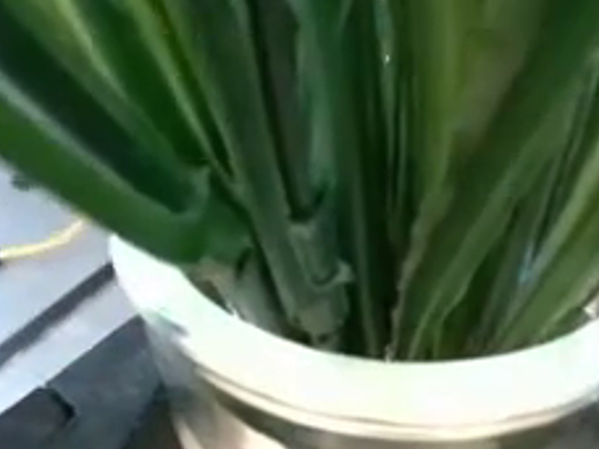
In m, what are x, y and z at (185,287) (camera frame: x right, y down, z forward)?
(-0.009, 0.005, 0.068)

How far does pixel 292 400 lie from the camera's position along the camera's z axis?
6.3cm

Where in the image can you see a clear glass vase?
(405, 408)

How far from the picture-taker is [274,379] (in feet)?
0.209

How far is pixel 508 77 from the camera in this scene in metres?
0.058

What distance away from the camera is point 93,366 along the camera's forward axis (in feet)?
0.263

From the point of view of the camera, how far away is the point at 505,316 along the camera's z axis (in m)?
0.077

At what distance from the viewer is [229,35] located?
60 millimetres

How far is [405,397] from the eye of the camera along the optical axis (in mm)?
62

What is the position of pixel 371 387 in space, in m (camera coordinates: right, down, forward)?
(0.005, 0.012, 0.062)

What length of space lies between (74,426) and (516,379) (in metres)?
0.035

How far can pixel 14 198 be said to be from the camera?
9.347 feet
